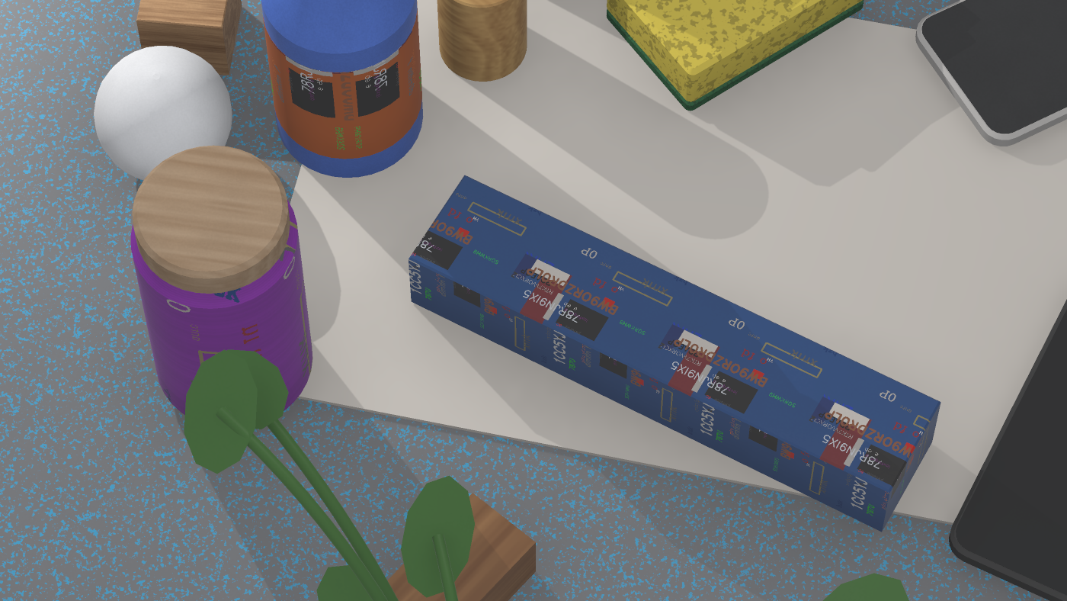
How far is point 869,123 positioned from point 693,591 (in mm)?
229

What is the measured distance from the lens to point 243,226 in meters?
1.25

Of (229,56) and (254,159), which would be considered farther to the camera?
(229,56)

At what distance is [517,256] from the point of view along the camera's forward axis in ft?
4.42

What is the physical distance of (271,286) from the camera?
49.70 inches

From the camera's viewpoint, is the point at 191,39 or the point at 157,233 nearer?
the point at 157,233

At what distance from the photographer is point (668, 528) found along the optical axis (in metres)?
1.33

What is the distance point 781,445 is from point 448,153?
0.20 meters

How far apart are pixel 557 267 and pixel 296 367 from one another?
11.1cm

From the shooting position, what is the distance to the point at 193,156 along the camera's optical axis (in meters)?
1.27

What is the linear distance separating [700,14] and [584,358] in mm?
168

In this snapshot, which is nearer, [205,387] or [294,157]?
[205,387]

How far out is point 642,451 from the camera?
1.34m

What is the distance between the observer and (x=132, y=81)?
53.82 inches

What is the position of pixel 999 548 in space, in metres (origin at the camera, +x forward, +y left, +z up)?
(1.313, -0.182, -0.097)

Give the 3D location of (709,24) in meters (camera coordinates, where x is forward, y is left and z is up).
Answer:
(1.408, -0.073, 0.115)

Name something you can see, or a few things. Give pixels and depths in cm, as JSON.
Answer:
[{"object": "box", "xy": [674, 351], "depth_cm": 132.4}, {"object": "ball", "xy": [160, 107], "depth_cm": 136.3}]

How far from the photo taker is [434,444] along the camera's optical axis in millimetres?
1347
